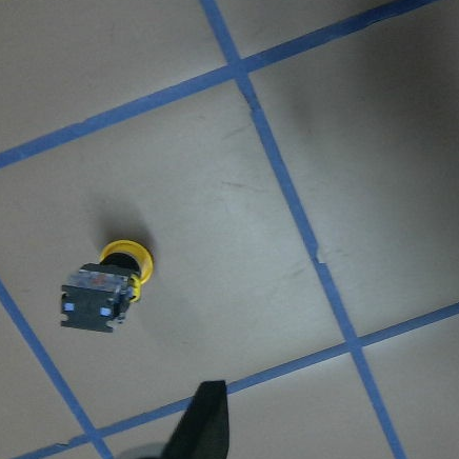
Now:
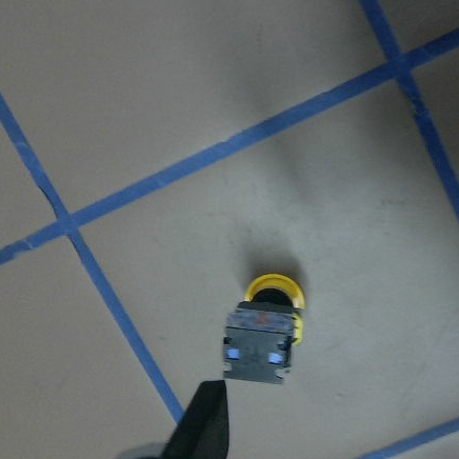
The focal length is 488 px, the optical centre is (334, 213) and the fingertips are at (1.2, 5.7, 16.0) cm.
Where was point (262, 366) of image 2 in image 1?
[94, 318]
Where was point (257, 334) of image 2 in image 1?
[90, 292]
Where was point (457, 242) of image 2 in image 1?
[285, 221]
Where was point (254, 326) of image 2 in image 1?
[88, 286]
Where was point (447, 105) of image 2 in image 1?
[279, 107]
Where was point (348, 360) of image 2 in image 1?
[193, 314]
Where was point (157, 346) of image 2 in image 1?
[21, 297]
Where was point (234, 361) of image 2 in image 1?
[70, 313]
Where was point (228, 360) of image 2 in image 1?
[65, 312]
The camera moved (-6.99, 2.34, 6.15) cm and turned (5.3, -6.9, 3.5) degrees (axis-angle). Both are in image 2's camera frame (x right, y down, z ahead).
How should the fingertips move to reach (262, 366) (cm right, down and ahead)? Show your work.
Same point in image 1: (94, 318)
Lens distortion: small
With the camera's turn undone = (94, 318) rotated by (-5.3, 6.9, -3.5) degrees = (166, 372)
Shift in x = 166 − 262 = -96 px
Pixels from centre = 166 − 334 = -168 px
Depth = (focal length × move right − pixels from centre × move ahead) / shift = (488 × (-6.99) − (-168) × 6.15) / (-96) = (-3411.12 − (-1033.2)) / (-96) = -2377.92 / (-96) = 24.8 cm
Right of the camera = (x − centre x) × depth / focal length = (262 − 334) × 24.8 / 488 = -3.7 cm
Down from the camera = (y − centre y) × depth / focal length = (366 − 213) × 24.8 / 488 = 7.8 cm
From the fingertips = (right, down, depth) − fingertips = (-3.7, 7.8, 24.8) − (1.2, 5.7, 16.0) = (-4.9, 2.1, 8.8) cm
Between the fingers? no
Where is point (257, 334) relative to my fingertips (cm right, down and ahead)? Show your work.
Same point in image 1: (90, 292)
Lens distortion: small
With the camera's turn undone = (90, 292) rotated by (-5.3, 6.9, -3.5) degrees = (162, 347)
Shift in x = 162 − 257 = -95 px
Pixels from centre = 162 − 334 = -172 px
Depth = (focal length × move right − pixels from centre × move ahead) / shift = (488 × (-6.99) − (-172) × 6.15) / (-95) = (-3411.12 − (-1057.8)) / (-95) = -2353.32 / (-95) = 24.8 cm
Right of the camera = (x − centre x) × depth / focal length = (257 − 334) × 24.8 / 488 = -3.9 cm
Down from the camera = (y − centre y) × depth / focal length = (334 − 213) × 24.8 / 488 = 6.1 cm
From the fingertips = (right, down, depth) − fingertips = (-3.9, 6.1, 24.8) − (1.2, 5.7, 16.0) = (-5.1, 0.4, 8.8) cm
Between the fingers? no
